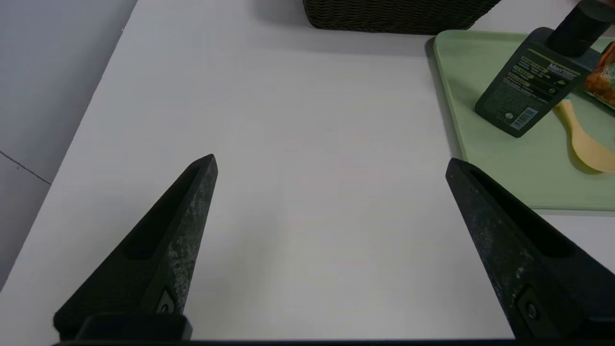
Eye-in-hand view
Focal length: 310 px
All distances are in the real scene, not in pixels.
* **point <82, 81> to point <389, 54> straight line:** 40.3cm
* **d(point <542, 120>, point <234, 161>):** 36.3cm
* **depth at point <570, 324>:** 6.3cm
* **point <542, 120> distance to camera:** 36.6cm
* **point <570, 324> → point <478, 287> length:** 24.1cm
